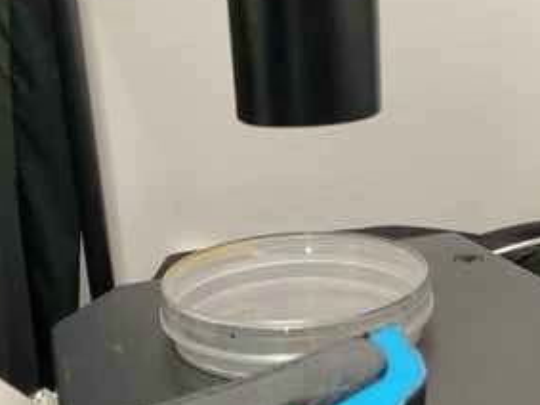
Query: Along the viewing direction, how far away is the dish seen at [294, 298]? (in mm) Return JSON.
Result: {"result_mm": 272}
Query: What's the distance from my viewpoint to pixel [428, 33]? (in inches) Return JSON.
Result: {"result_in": 37.3}
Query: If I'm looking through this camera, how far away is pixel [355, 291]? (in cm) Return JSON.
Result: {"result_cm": 27.8}
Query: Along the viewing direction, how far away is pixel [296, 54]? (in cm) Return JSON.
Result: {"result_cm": 23.8}
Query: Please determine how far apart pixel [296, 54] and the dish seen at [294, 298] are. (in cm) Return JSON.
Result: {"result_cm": 7.9}
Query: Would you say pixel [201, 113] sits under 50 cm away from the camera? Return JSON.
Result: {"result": false}
